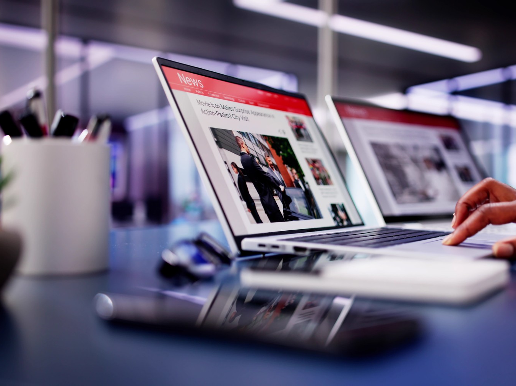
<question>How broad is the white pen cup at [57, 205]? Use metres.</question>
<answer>Approximately 0.077 m.</answer>
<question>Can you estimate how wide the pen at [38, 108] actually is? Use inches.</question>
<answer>About 0.5 in, judging by the image.</answer>
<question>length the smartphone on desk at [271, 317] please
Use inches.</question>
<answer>It measures roughly 6.1 in.</answer>
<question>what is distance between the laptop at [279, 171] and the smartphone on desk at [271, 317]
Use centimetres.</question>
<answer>I'd say 26.9 cm.</answer>
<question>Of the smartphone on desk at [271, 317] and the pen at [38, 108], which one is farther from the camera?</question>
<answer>The farther one is the pen.</answer>
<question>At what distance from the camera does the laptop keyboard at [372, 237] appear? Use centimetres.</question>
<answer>It's roughly 47.9 cm from the lens.</answer>
